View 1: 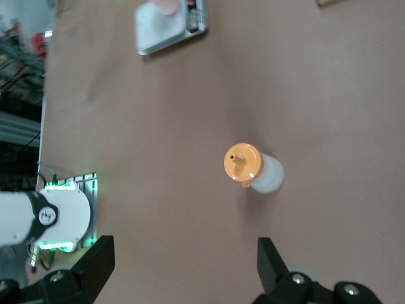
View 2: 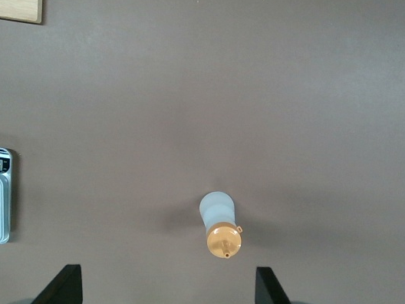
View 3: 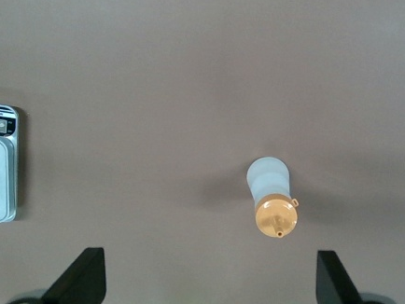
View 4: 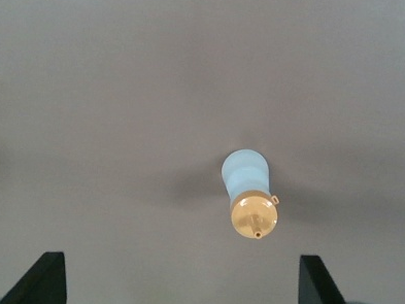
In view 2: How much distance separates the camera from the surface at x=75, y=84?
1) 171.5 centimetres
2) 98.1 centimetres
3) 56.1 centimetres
3
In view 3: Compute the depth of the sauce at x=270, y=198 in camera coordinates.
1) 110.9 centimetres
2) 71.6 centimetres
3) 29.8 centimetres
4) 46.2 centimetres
4
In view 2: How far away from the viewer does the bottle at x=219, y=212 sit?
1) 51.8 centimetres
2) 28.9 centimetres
1
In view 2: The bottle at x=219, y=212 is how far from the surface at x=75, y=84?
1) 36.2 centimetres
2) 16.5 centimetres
1
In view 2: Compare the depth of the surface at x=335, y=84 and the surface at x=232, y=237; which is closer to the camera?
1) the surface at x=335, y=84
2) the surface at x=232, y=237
2
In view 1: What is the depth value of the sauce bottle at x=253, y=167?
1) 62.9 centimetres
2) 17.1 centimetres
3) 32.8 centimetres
3
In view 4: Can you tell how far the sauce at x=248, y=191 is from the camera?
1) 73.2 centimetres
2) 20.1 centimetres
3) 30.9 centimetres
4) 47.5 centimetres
4
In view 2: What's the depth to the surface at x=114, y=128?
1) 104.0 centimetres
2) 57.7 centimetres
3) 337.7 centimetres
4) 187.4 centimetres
2
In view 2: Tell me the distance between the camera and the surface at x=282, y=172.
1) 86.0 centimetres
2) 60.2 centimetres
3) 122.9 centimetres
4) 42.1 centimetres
2
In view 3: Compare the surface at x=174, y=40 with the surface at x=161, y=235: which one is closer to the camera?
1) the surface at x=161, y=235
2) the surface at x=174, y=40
2
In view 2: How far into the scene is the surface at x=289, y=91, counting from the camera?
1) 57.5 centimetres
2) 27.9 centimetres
1
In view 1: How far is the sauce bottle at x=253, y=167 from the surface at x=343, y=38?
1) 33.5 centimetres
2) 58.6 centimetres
1
